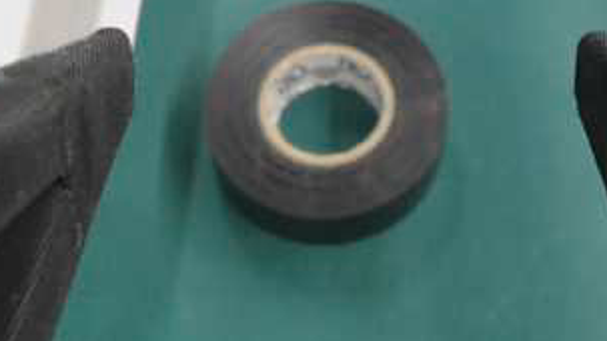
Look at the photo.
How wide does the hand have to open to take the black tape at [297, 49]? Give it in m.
0.064
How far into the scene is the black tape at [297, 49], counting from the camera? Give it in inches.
13.9
